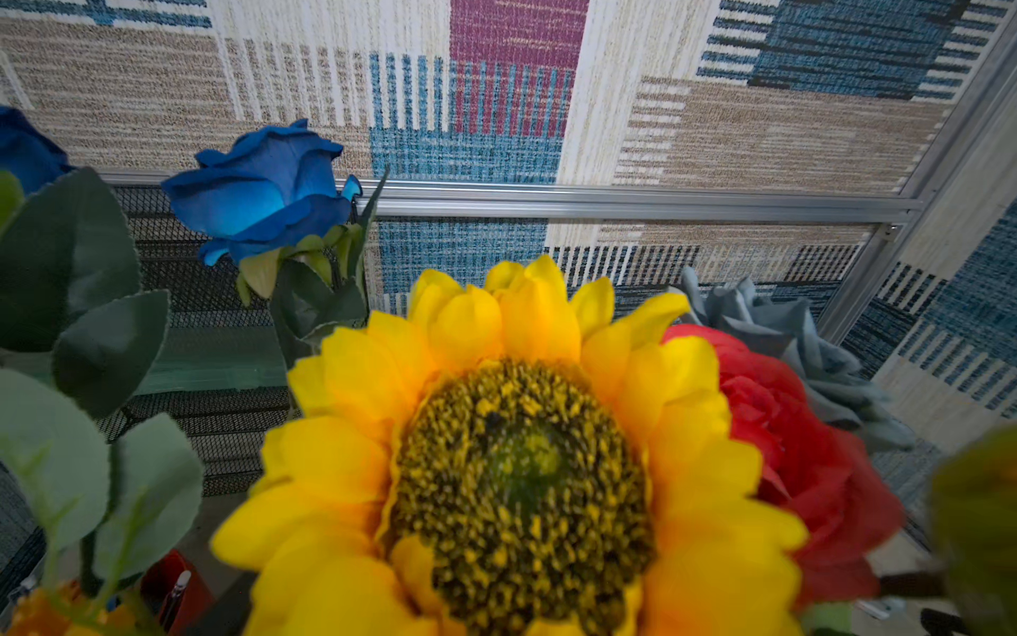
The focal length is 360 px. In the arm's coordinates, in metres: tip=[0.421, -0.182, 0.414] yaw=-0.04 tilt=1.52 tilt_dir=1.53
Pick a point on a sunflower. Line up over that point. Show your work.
Sunflower: at (523, 468)
Going straight down, the gripper lands at: (492, 510)
Offset right in the image ≈ 0.003 m
Offset up in the image ≈ -0.010 m (measured in the arm's xy plane; from this camera angle, the point appears above the landing spot)
Image right, in the arm's axes = (cos(yaw), sin(yaw)) = (cos(-0.04), sin(-0.04)) = (0.999, -0.040)
Image up, in the arm's axes = (-sin(yaw), cos(yaw)) = (0.040, 0.999)
Move = offset right × image right + offset up × image up = 0.003 × (0.999, -0.040) + (-0.010) × (0.040, 0.999) = (0.003, -0.010) m
Target = tip + move = (0.421, -0.182) + (0.003, -0.010) = (0.424, -0.192) m
Distance to move = √(0.003² + (-0.010)²) = 0.010 m
Lined up before the move (within 0.02 m)? 0.010 < 0.02, so yes
